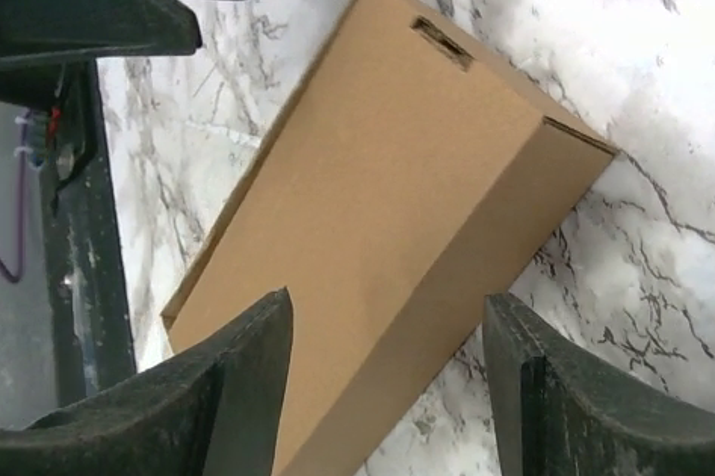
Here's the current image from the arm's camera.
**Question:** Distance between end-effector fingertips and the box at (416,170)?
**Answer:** 4.8 cm.

